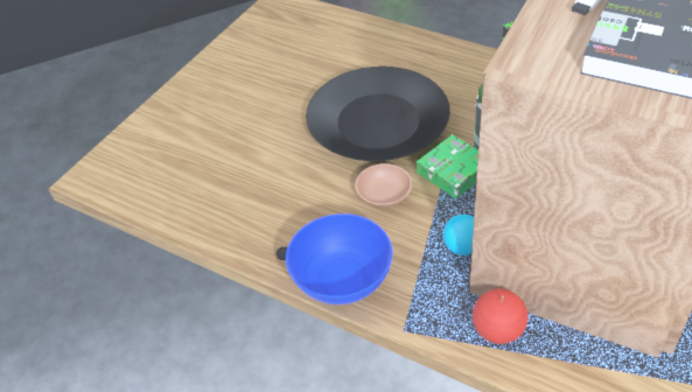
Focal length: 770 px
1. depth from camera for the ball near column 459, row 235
Around 40.8 inches.
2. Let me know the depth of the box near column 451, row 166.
Looks like 45.6 inches.
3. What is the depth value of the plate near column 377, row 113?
50.7 inches.
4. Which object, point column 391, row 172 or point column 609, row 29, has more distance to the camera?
Point column 391, row 172, by depth.
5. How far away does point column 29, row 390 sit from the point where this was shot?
Depth: 81.9 inches.
